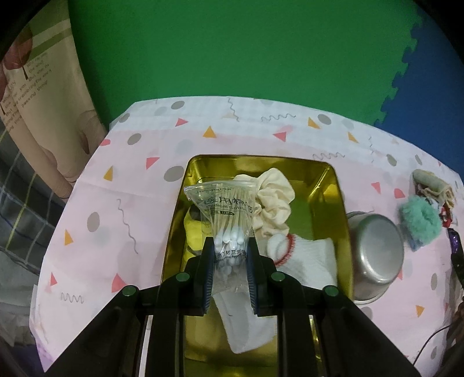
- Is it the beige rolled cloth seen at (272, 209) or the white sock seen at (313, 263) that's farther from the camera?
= beige rolled cloth
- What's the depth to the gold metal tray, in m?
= 0.223
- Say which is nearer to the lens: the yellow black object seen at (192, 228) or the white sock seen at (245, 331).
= white sock
